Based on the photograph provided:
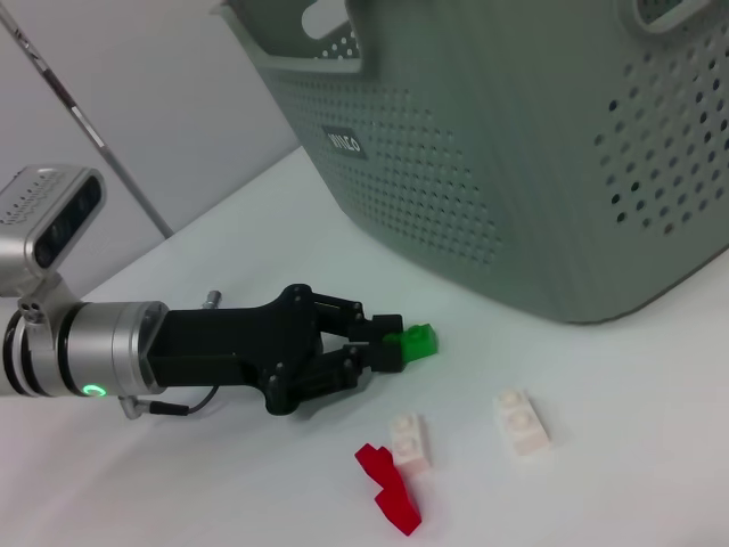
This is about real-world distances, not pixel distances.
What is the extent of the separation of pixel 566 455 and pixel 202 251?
0.495 meters

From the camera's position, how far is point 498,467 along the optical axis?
0.311m

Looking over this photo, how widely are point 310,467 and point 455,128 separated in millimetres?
193

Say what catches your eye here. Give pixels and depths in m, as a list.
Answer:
- green block (412, 342): 0.395 m

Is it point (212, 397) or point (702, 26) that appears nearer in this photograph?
point (702, 26)

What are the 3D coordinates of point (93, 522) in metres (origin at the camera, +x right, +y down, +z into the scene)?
(-0.170, 0.151, 0.426)

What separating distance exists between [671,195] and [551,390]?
0.347 ft

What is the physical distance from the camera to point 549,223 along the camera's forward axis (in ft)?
1.019

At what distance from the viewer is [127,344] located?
368 mm

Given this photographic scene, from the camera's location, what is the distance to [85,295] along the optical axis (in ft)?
2.528

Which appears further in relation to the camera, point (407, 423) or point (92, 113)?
point (92, 113)

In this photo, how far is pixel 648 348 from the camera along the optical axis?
12.82 inches

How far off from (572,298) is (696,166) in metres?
0.081

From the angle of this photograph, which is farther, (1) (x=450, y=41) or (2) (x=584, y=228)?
(2) (x=584, y=228)

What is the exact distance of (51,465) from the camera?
1.662 ft

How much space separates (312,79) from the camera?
0.401 m

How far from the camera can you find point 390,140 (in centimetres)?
37.1

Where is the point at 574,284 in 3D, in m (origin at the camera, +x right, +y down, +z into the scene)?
(0.097, 0.004, 0.331)
